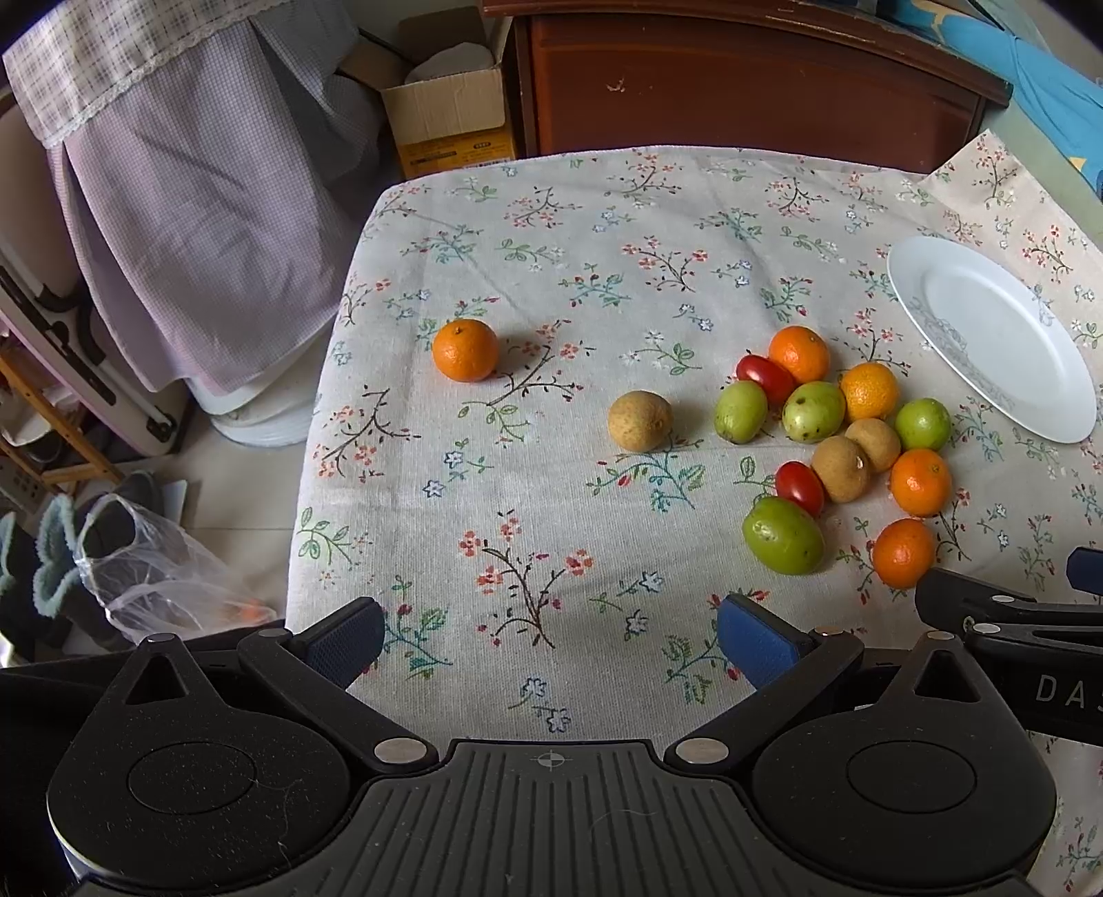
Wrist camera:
Query: To stop the matte brown round fruit @ (840, 462) from being pushed sideways into the orange @ (465, 347), which side of the matte brown round fruit @ (840, 462) should a stopper go on, left or right, as the camera sees it?
Result: left
Query: To drag the orange @ (465, 347) away from the matte brown round fruit @ (840, 462), should I pull it rightward in the picture?
Result: no
